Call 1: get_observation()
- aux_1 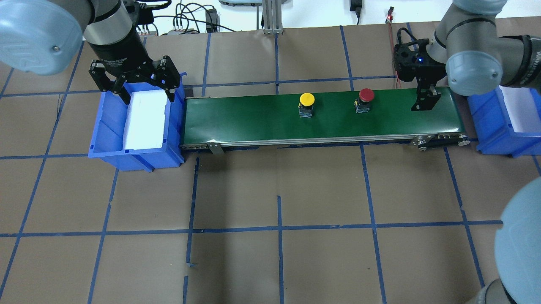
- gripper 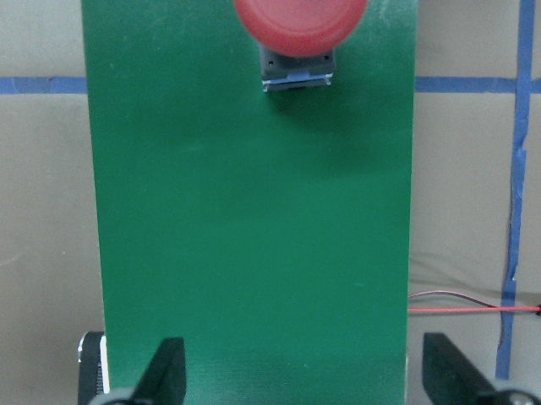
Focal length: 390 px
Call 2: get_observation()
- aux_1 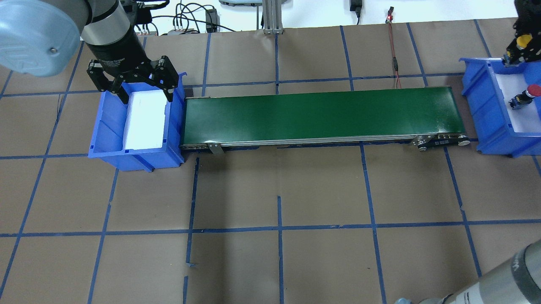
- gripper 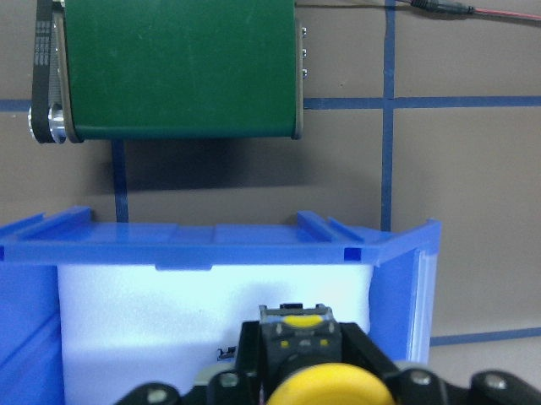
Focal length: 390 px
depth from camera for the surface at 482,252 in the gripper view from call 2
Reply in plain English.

386mm, roughly.

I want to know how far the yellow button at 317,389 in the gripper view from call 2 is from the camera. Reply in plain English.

The camera is 109mm from the yellow button at 317,389 in the gripper view from call 2.

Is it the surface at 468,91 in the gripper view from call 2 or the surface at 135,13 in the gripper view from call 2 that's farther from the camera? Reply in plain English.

The surface at 468,91 in the gripper view from call 2, I'd say.

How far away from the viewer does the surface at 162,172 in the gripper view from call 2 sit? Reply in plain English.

About 337mm.

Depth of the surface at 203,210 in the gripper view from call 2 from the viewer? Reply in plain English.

Estimated at 346mm.

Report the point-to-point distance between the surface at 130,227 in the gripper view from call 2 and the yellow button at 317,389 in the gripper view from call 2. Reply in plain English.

About 257mm, straight-line.

